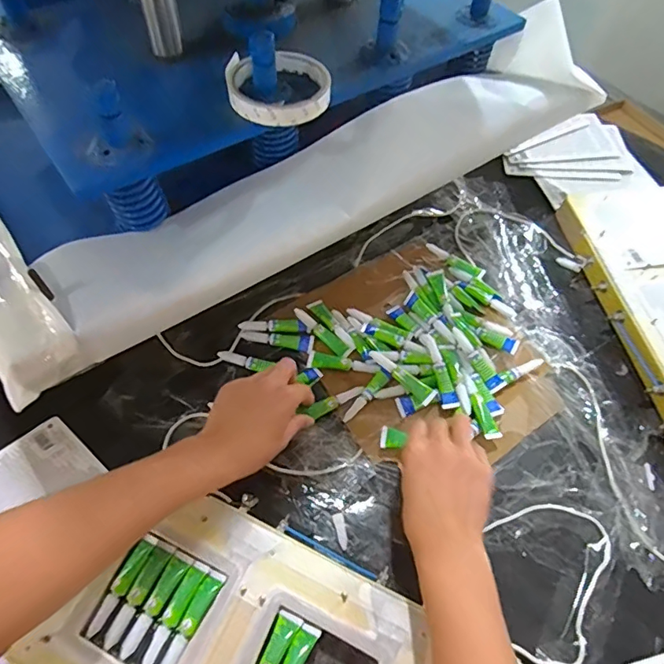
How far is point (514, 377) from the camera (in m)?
0.539
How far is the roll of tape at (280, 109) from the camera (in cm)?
43.1
